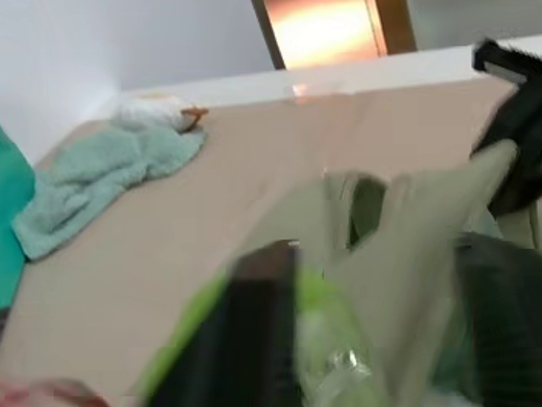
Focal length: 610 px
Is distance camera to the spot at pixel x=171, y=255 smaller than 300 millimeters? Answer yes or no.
no
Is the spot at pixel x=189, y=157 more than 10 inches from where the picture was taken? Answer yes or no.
yes
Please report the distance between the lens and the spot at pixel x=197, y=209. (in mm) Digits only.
532
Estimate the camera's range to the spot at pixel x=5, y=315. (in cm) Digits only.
47.7
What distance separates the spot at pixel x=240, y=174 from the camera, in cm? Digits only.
55.8
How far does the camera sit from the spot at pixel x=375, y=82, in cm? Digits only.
63.6
